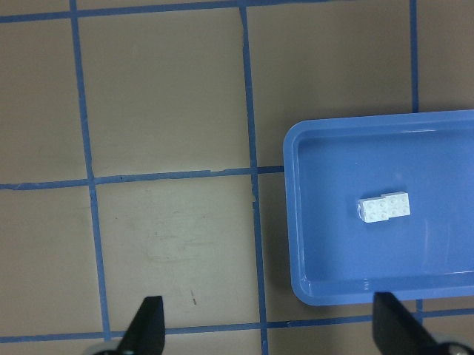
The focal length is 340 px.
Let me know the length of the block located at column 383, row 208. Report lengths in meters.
0.069 m

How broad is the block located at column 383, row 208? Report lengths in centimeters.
3.6 cm

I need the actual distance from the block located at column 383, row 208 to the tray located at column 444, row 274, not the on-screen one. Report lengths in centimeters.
15.1 cm

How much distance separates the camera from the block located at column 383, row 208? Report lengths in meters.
0.492 m

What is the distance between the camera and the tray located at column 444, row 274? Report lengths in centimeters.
52.1 cm

